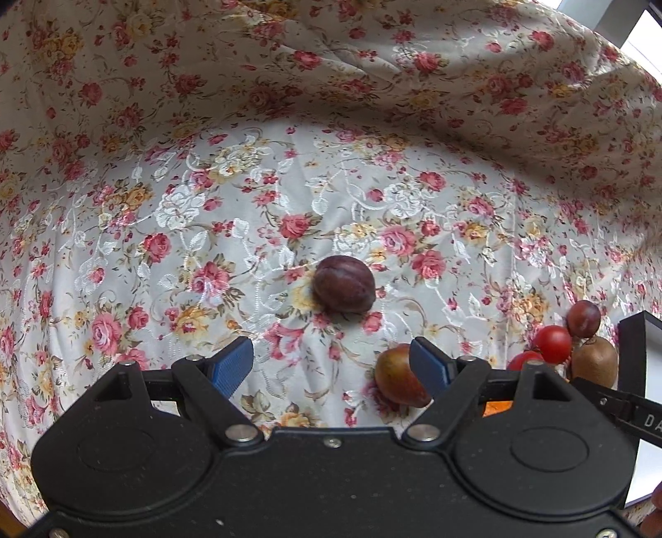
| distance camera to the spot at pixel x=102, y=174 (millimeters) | 236 |
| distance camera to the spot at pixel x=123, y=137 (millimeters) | 248 |
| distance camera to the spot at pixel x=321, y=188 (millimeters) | 243 |
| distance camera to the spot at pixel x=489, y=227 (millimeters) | 254 |
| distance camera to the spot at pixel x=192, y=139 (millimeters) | 256 |
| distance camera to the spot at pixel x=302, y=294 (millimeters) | 204 |
